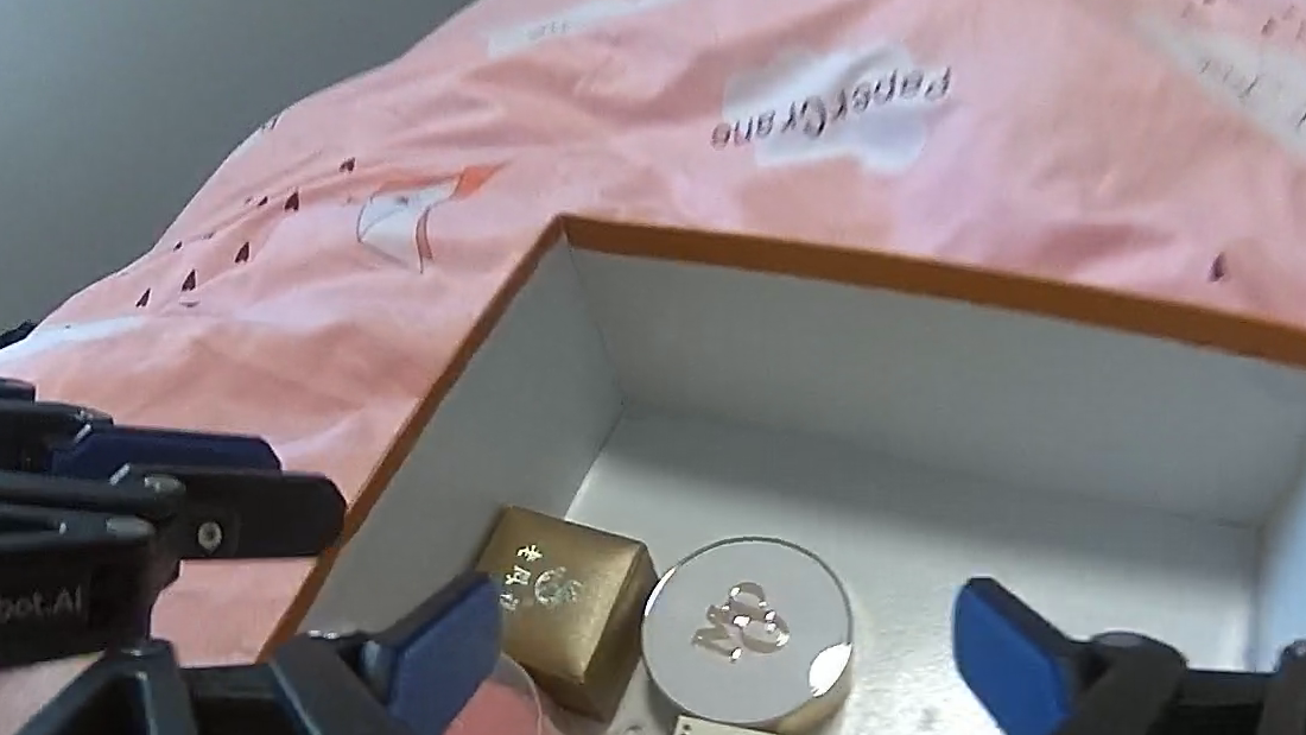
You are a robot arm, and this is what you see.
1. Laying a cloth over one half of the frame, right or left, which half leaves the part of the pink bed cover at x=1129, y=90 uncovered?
left
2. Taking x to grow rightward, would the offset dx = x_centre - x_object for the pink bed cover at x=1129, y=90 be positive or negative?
negative
